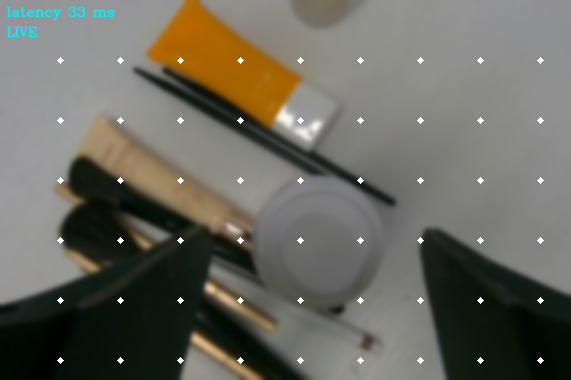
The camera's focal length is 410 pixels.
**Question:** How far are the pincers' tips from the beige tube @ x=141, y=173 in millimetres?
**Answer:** 131 millimeters

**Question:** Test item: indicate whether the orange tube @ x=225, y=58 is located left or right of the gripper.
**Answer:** left

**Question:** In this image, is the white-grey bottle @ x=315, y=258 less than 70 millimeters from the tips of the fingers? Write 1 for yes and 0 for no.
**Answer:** 1

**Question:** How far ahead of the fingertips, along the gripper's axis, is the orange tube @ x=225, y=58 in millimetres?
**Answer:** 127 millimeters

